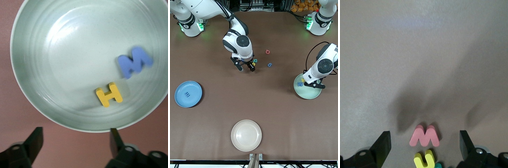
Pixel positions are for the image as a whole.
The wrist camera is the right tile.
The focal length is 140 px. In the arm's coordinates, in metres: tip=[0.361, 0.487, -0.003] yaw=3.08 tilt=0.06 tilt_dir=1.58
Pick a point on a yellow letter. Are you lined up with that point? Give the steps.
Yellow letter: at (430, 160)
Where the gripper would land: (425, 133)
Offset right in the image ≈ 0.006 m
Offset up in the image ≈ -0.035 m
Image right, in the arm's axes = (cos(yaw), sin(yaw)) = (cos(3.08), sin(3.08)) = (-0.998, 0.062)
Image up, in the arm's axes = (-sin(yaw), cos(yaw)) = (-0.062, -0.998)
Move = offset right × image right + offset up × image up = 0.006 × (-0.998, 0.062) + (-0.035) × (-0.062, -0.998) = (-0.004, 0.035) m
New position = tip + move = (0.361, 0.487) + (-0.004, 0.035) = (0.357, 0.522) m
Distance to move = √((-0.004)² + 0.035²) = 0.035 m
Lined up (within 0.02 m)? 0.035 ≥ 0.02, so no
